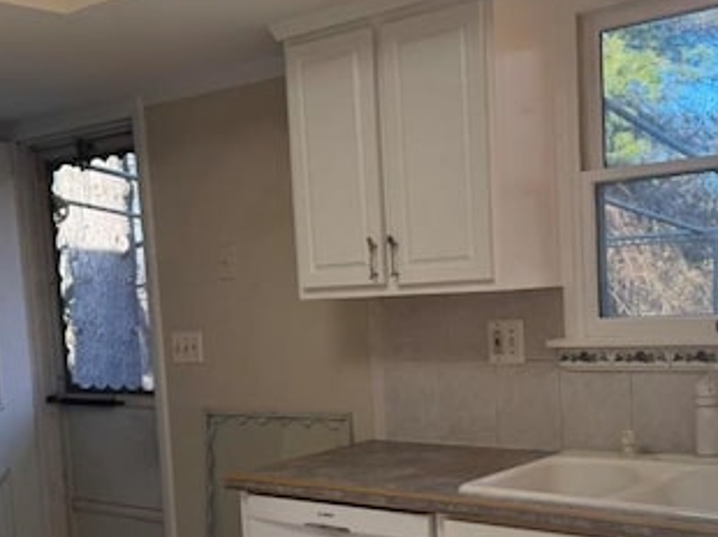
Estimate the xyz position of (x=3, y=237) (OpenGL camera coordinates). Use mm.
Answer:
(-1509, 126, -4206)

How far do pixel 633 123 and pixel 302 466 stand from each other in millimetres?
1297

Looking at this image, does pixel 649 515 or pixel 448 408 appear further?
pixel 448 408

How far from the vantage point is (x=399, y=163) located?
8.68 ft

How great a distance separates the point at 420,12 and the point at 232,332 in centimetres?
146

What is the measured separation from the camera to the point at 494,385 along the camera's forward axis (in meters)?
2.85

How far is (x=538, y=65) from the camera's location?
2674 millimetres

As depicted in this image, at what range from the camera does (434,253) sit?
259cm

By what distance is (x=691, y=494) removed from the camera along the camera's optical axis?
2.36m

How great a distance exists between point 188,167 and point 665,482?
6.94 feet

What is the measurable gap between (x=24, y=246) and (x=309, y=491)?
2.33 m

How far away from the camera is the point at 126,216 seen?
406 centimetres

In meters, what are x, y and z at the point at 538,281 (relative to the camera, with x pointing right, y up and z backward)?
(0.48, -0.04, -2.63)

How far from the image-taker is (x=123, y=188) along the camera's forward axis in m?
4.06

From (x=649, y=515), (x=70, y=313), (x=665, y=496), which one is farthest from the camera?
(x=70, y=313)

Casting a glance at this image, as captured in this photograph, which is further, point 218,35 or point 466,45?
point 218,35

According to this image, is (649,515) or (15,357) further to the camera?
(15,357)

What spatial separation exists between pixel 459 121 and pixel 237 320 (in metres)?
1.37

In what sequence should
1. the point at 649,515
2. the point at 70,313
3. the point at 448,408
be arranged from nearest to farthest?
the point at 649,515 → the point at 448,408 → the point at 70,313

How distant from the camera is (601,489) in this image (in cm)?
251

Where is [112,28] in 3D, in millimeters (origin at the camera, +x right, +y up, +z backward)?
(-708, 680, -2907)

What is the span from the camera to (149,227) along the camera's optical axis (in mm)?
3825

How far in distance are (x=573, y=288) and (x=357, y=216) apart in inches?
24.7
